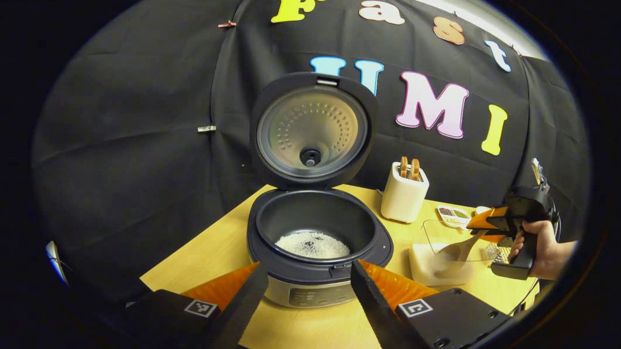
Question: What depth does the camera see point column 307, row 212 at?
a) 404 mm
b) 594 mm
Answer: a) 404 mm

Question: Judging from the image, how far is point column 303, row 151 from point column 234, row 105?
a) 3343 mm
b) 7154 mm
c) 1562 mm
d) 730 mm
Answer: d) 730 mm

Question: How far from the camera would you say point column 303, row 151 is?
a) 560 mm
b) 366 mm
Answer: b) 366 mm

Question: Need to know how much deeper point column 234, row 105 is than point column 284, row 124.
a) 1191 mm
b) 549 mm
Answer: b) 549 mm

